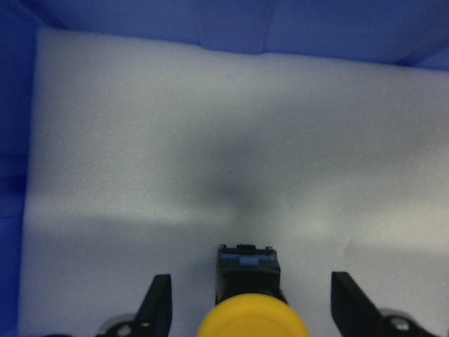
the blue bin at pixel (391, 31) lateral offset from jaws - 0.06m to the right
